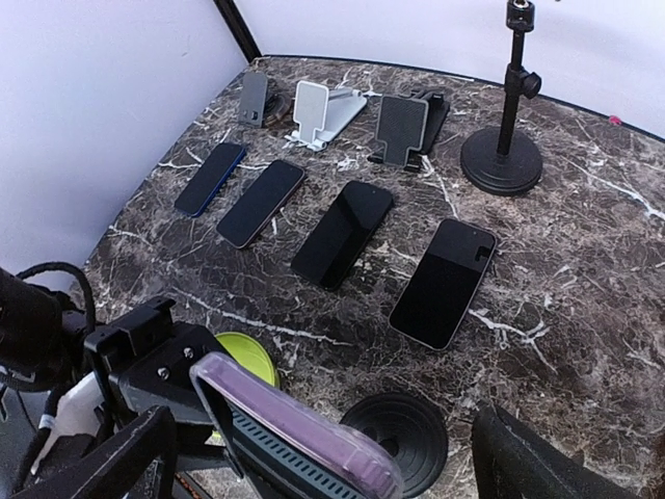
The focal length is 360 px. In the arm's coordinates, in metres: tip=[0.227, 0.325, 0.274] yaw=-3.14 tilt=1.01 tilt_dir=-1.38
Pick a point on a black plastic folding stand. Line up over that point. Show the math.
Black plastic folding stand: pixel (402, 116)
Spot straight below the gripper: (324, 431)
Error right in the picture ≈ 0.048 m
Error up in the picture ≈ 0.368 m
Picture right, in the arm's axes = (cos(yaw), sin(yaw)) = (cos(-3.14), sin(-3.14)) = (-1.000, -0.002)
Picture up, in the arm's axes = (-sin(yaw), cos(yaw)) = (0.002, -1.000)
Move = error right · picture right + error up · picture up = 0.048 · (-1.000, -0.002) + 0.368 · (0.002, -1.000) = (-0.047, -0.368) m
Target = tip + move = (0.227, 0.325) + (-0.047, -0.368) = (0.180, -0.043) m
Distance to move = √((-0.047)² + (-0.368)²) = 0.371 m
Lined up before the move (within 0.02 m)? 0.371 ≥ 0.02, so no
